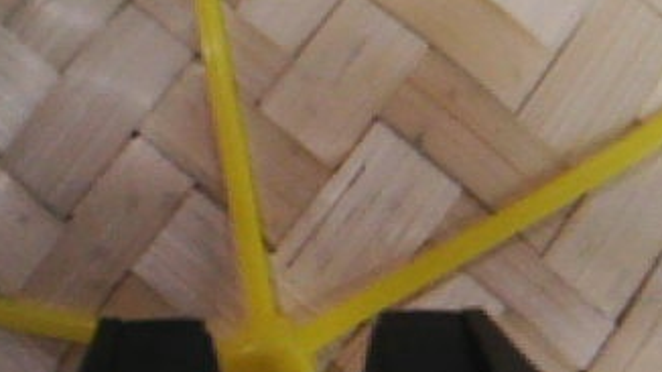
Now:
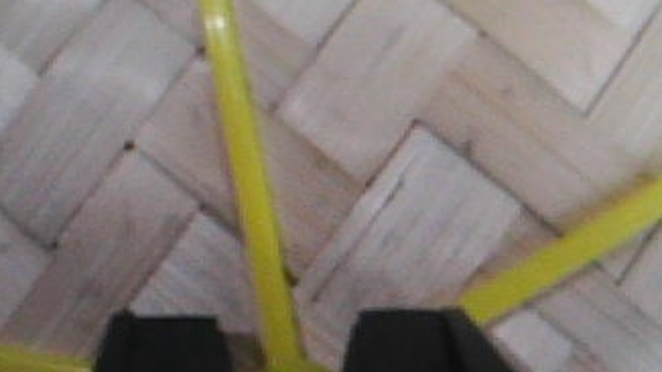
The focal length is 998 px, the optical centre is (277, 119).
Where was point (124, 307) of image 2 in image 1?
[128, 269]
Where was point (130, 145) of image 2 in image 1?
[136, 132]
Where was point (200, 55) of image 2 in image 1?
[196, 59]
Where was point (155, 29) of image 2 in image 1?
[159, 37]
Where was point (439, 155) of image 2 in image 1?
[395, 146]
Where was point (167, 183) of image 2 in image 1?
[167, 165]
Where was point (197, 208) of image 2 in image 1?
[192, 187]
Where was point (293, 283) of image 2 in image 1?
[271, 251]
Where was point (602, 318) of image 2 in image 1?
[528, 284]
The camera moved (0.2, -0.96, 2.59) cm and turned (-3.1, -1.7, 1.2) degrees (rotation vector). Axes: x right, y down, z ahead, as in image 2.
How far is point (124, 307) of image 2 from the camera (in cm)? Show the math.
Same point in image 1: (128, 269)
Lens distortion: small
Without the rotation = (128, 269) rotated by (3.1, 1.7, -1.2) degrees = (162, 216)
Disparity in y = 216 − 307 = -91 px
Pixels from centre = 216 − 119 = 97 px
Depth = (focal length × move down − pixels from centre × move ahead) ÷ disparity = (998 × (-0.96) − 97 × 2.59) ÷ (-91) = (-958.08 − 251.23) ÷ (-91) = -1209.31 ÷ (-91) = 13.3 cm
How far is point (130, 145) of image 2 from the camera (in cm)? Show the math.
Same point in image 1: (136, 132)
Lens distortion: small
Without the rotation = (136, 132) rotated by (3.1, 1.7, -1.2) degrees = (166, 81)
Disparity in y = 81 − 145 = -64 px
Pixels from centre = 81 − 119 = -38 px
Depth = (focal length × move down − pixels from centre × move ahead) ÷ disparity = (998 × (-0.96) − (-38) × 2.59) ÷ (-64) = (-958.08 − (-98.42)) ÷ (-64) = -859.66 ÷ (-64) = 13.4 cm
